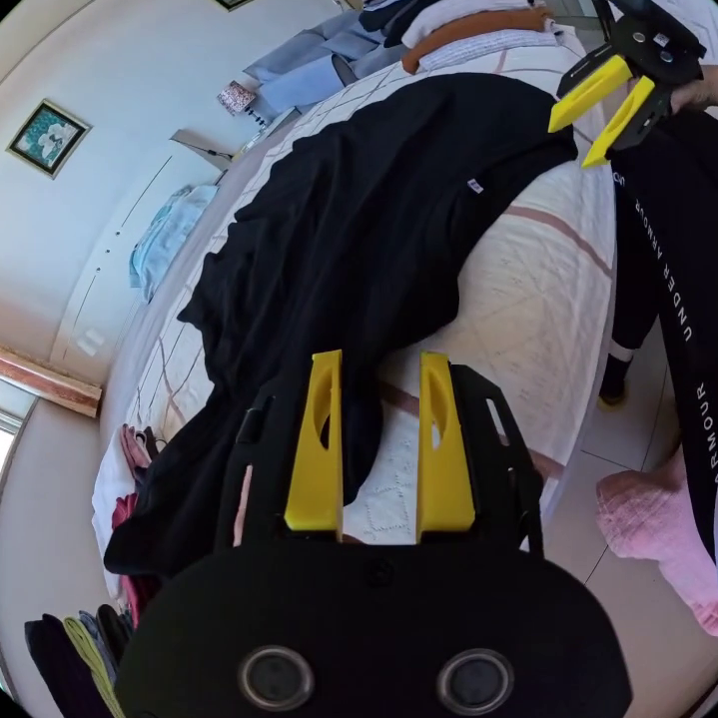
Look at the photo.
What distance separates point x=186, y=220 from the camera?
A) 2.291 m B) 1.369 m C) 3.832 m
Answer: B) 1.369 m
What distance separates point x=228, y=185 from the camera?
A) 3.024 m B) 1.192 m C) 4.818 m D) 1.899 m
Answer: B) 1.192 m
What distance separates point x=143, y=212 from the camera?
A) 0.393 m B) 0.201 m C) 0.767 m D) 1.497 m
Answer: D) 1.497 m
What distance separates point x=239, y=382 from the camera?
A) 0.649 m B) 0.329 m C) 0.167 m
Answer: B) 0.329 m
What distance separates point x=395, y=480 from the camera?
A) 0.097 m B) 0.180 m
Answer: B) 0.180 m
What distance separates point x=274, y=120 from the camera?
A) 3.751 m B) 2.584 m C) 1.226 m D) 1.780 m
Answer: D) 1.780 m
